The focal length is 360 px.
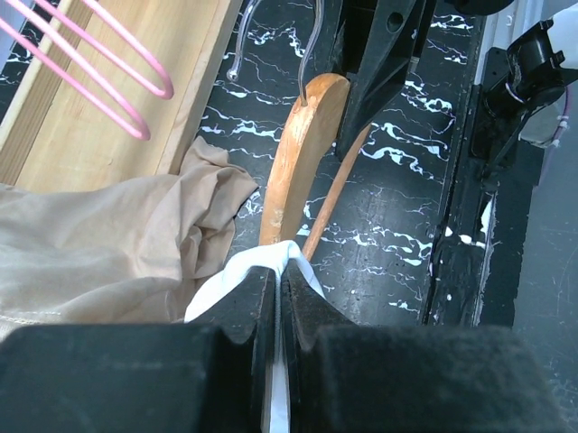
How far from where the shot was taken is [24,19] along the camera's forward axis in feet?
1.83

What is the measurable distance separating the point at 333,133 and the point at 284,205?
0.06m

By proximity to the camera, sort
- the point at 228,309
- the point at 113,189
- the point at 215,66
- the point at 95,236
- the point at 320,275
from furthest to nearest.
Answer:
the point at 215,66, the point at 320,275, the point at 113,189, the point at 95,236, the point at 228,309

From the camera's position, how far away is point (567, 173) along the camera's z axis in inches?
21.44

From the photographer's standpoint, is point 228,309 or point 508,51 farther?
point 508,51

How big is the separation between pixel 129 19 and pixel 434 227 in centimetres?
57.7

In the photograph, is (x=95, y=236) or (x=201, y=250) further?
(x=201, y=250)

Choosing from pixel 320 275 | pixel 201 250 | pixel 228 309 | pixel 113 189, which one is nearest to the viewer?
pixel 228 309

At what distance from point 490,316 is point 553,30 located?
1.219 feet

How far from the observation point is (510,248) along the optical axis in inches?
20.26

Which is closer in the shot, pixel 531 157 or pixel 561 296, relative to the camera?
pixel 561 296

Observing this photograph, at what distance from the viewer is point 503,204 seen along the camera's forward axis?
528mm

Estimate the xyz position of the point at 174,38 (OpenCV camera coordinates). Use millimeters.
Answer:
(-171, -287, 558)

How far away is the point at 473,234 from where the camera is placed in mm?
520

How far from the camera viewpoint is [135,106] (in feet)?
1.75

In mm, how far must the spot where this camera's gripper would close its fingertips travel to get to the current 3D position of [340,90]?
98

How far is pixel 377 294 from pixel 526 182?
0.29 metres

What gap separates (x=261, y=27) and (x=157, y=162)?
280 millimetres

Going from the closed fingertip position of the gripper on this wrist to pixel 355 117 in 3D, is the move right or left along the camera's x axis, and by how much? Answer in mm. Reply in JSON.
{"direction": "right", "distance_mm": 45}

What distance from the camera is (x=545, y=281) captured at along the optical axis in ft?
1.67

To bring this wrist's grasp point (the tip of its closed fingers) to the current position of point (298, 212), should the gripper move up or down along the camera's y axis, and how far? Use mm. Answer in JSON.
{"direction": "up", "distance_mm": 22}

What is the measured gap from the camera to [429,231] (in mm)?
517

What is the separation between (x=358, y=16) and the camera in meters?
0.21

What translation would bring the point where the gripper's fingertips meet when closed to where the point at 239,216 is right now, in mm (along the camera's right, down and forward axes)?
(-59, -22, 359)

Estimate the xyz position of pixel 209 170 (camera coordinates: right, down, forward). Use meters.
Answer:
(-0.099, -0.065, 0.480)

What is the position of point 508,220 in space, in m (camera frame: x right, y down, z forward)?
(0.338, 0.003, 0.523)

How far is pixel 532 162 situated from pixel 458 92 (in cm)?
15.8
